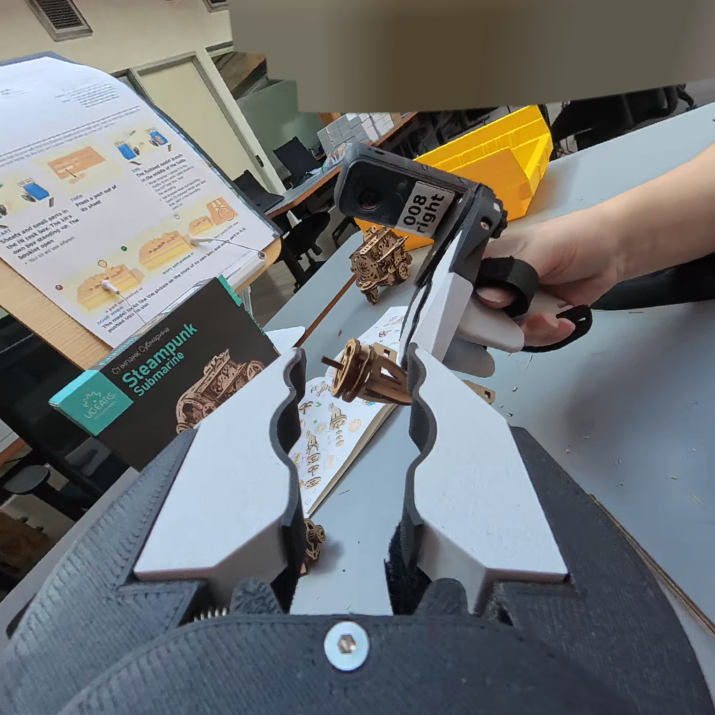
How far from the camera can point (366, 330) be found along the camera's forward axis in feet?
1.757

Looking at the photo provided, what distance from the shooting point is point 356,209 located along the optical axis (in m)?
0.277

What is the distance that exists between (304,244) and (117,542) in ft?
10.010

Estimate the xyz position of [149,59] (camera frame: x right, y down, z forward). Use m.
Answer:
(-2.231, -3.142, 4.266)

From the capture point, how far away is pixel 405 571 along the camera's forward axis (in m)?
0.230

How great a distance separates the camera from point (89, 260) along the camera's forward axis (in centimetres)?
44.5

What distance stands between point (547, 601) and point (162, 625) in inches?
2.31

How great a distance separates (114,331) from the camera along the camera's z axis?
0.429 m

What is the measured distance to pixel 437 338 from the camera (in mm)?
184

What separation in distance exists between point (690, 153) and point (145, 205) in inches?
27.11

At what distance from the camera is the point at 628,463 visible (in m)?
0.225

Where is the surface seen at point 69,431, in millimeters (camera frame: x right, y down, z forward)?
(-837, 220, 1077)

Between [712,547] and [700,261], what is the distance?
0.234m

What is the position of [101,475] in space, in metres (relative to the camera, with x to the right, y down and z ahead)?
(-0.791, 0.368, 1.137)

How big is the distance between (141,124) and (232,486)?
625mm

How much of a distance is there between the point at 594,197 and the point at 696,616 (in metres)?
0.507

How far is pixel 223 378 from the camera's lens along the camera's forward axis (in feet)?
1.342

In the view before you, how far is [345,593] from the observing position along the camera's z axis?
243 mm
